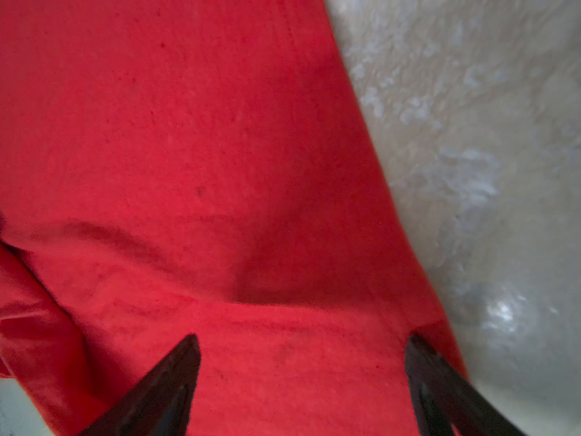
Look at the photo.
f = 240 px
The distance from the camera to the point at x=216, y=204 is 11.1 cm.
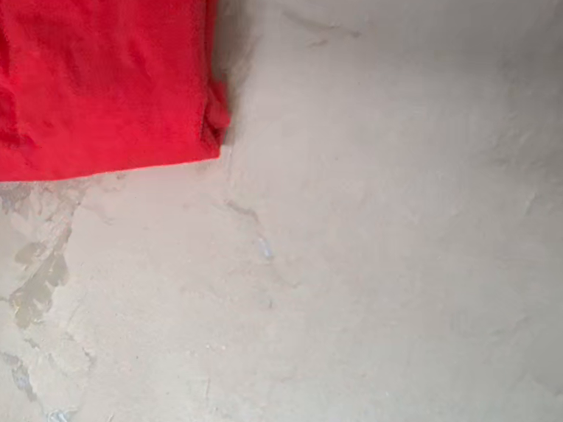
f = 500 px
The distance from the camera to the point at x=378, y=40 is 22.4 cm.
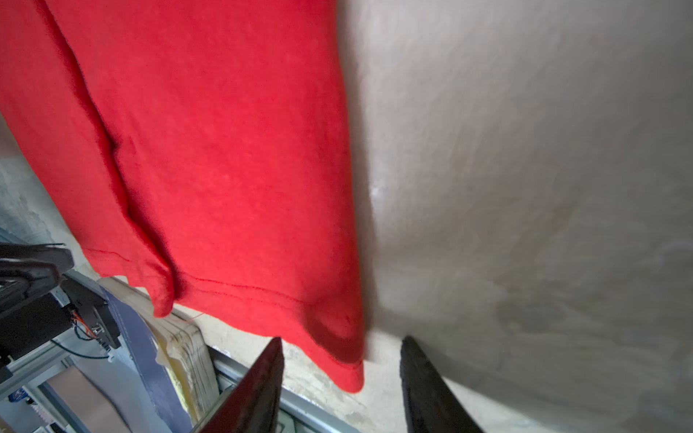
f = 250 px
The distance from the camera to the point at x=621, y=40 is 4.5 cm.
